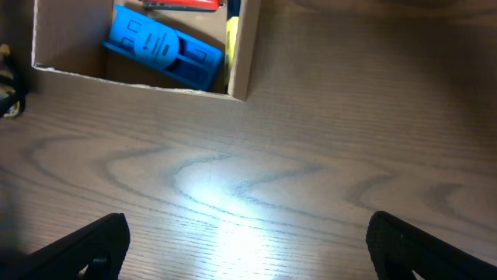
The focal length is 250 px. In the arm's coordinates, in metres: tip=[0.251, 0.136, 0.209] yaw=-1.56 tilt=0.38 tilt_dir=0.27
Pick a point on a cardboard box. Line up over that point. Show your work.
Cardboard box: at (73, 22)
Going straight down, the gripper lands at: (265, 156)
Offset right in the image ≈ -0.199 m
Offset up in the image ≈ 0.146 m
Image right, in the arm's axes = (cos(yaw), sin(yaw)) = (cos(-1.56), sin(-1.56)) = (0.011, -1.000)
Image up, in the arm's axes = (-sin(yaw), cos(yaw)) = (1.000, 0.011)
Move = offset right · image right + offset up · image up = -0.199 · (0.011, -1.000) + 0.146 · (1.000, 0.011) = (0.144, 0.201) m
Goal = tip + move = (0.251, 0.136) + (0.144, 0.201) = (0.395, 0.337) m
Length of the move = √(0.144² + 0.201²) = 0.247 m
Lined up before the move (within 0.02 m)? 0.247 ≥ 0.02, so no
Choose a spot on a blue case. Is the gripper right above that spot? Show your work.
Blue case: at (187, 59)
Going straight down, the gripper lands at: (265, 156)
Offset right in the image ≈ -0.089 m
Offset up in the image ≈ 0.113 m
Image right, in the arm's axes = (cos(yaw), sin(yaw)) = (cos(-1.56), sin(-1.56)) = (0.011, -1.000)
Image up, in the arm's axes = (-sin(yaw), cos(yaw)) = (1.000, 0.011)
Move = offset right · image right + offset up · image up = -0.089 · (0.011, -1.000) + 0.113 · (1.000, 0.011) = (0.112, 0.090) m
Goal = tip + move = (0.251, 0.136) + (0.112, 0.090) = (0.363, 0.226) m
Length of the move = √(0.112² + 0.090²) = 0.144 m
Lined up (within 0.02 m)? 0.144 ≥ 0.02, so no
